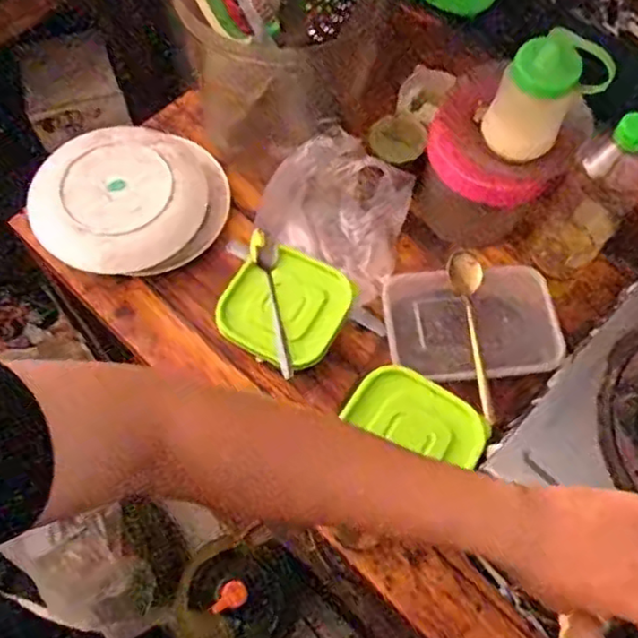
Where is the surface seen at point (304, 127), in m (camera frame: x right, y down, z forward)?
(-0.018, -0.234, 0.792)

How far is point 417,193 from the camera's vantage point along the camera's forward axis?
2.485 feet

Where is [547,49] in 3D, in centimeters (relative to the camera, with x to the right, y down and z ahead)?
(19.9, -23.5, 57.0)

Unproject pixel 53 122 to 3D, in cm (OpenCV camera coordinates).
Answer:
(-52.1, -38.5, 126.1)

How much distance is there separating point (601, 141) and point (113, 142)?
523mm

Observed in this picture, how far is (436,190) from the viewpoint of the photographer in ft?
2.483

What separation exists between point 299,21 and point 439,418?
0.377 metres

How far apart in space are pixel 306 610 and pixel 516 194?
1106mm

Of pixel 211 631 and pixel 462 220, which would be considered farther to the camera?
pixel 211 631

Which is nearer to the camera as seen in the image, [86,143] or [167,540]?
[86,143]

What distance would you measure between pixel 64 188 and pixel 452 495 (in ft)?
1.754

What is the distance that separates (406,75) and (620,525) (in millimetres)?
583

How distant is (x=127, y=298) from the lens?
2.418 feet

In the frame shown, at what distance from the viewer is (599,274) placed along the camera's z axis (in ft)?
2.408

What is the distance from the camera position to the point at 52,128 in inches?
50.32

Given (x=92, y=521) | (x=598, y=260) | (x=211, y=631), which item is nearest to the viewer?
(x=598, y=260)

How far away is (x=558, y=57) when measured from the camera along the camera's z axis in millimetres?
572

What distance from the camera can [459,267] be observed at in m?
0.680

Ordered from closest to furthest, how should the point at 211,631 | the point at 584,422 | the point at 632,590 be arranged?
the point at 632,590
the point at 584,422
the point at 211,631

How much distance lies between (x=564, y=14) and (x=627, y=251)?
266 millimetres

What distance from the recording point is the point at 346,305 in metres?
0.672

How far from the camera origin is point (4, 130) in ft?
4.109

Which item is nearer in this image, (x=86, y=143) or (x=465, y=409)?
(x=465, y=409)
